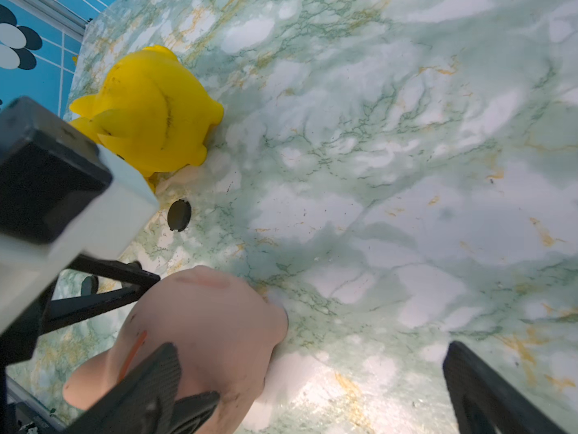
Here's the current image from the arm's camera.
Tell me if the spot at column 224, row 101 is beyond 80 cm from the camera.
no
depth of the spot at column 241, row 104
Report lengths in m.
about 0.299 m
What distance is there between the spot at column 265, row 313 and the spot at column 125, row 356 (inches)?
about 3.4 in
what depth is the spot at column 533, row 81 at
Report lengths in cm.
about 15.9 cm
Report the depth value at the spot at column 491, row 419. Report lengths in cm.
about 6.8 cm
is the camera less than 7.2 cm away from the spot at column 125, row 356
no
